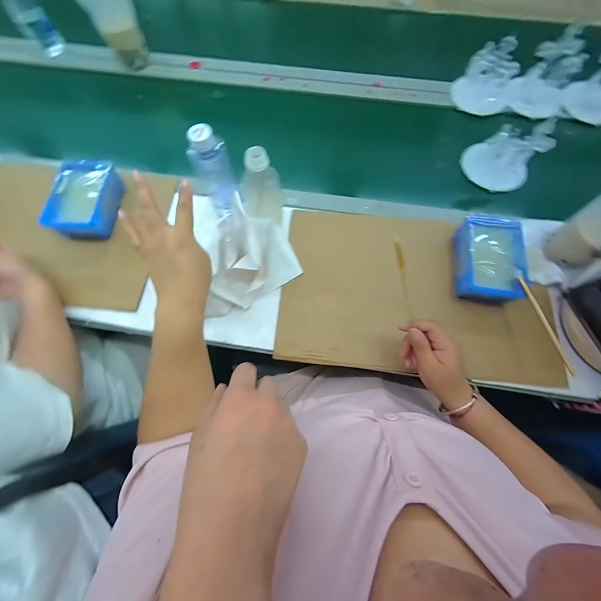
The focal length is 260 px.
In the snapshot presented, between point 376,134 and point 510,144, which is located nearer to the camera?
point 510,144

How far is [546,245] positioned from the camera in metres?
0.48

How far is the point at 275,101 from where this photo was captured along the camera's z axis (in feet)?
2.40

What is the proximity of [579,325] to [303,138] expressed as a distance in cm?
79.0

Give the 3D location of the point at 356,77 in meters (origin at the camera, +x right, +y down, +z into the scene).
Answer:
(0.140, -0.554, 0.638)

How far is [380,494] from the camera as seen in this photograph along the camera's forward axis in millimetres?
215

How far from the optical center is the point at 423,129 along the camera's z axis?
0.65 meters

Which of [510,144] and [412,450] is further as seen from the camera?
[510,144]

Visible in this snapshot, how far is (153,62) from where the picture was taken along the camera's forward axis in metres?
0.66

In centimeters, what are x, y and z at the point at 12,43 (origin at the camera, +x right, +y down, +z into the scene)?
(-74.6, -66.5, 66.5)

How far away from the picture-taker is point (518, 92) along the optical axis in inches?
24.09

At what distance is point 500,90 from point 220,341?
81.4 centimetres

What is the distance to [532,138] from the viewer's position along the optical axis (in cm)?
46.7

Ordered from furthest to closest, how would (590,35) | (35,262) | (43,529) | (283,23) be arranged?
(283,23)
(590,35)
(35,262)
(43,529)

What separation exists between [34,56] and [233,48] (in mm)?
577

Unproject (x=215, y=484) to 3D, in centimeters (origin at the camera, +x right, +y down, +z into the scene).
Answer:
(-4.4, 9.6, 13.4)

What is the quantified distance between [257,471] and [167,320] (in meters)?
0.21

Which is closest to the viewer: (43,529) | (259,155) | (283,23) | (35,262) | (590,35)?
(43,529)

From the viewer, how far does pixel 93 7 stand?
0.56m

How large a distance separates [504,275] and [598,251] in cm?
16.6

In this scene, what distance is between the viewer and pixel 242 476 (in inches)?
5.47

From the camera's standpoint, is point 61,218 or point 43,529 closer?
point 43,529

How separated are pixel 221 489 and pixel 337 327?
0.36 metres
